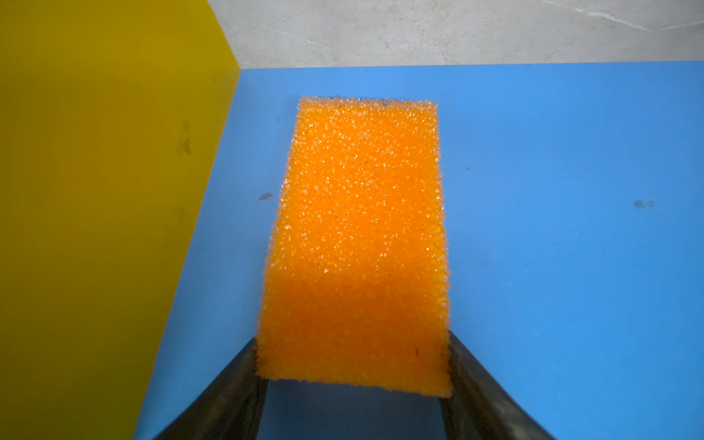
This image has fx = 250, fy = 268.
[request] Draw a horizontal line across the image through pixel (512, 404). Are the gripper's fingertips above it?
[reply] yes
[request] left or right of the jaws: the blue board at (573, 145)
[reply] right
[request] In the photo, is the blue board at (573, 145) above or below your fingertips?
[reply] above
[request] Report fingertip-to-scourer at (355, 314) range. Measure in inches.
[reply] 0.8
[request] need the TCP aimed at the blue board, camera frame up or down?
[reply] up
